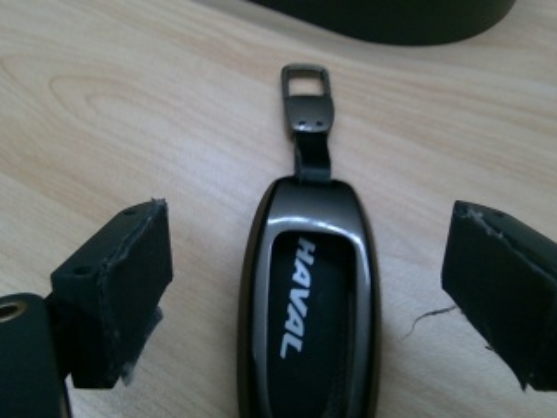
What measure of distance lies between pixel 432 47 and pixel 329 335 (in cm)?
15.2

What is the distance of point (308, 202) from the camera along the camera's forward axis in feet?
0.397

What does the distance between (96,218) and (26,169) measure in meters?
0.038

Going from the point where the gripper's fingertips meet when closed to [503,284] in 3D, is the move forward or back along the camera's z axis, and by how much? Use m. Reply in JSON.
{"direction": "back", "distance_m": 0.037}

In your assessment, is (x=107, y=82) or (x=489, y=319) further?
(x=107, y=82)

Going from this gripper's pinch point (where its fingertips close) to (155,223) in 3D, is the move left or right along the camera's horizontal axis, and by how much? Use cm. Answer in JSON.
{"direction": "left", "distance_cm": 3.6}

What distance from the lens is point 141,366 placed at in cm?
11.4

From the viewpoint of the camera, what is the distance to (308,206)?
12.0 cm

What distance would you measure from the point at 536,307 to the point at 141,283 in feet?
0.248

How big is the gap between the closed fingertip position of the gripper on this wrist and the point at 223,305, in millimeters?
38

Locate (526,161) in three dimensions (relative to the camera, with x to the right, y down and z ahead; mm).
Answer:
(102, -20, 155)

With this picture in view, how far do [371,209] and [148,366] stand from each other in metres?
0.092

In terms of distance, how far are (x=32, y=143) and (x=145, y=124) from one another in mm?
45

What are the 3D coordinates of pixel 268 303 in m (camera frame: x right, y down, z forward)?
(-0.003, 0.028, 0.110)

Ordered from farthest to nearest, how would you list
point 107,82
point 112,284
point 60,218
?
point 107,82
point 60,218
point 112,284

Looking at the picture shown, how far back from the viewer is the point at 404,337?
0.121 metres

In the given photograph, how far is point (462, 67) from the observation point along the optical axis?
18.0cm

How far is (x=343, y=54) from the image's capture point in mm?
182

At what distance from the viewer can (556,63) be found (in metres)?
0.184

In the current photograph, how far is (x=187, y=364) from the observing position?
11.5 centimetres

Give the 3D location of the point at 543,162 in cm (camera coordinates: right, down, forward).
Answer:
(10.9, -1.9, 15.5)

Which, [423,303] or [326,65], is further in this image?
[326,65]

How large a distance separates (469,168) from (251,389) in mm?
118

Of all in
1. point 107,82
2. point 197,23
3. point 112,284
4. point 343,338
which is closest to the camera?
point 112,284

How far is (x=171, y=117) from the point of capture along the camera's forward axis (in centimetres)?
16.0

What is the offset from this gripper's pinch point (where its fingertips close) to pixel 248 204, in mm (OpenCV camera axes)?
(-19, -8, 29)

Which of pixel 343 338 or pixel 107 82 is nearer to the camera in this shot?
pixel 343 338
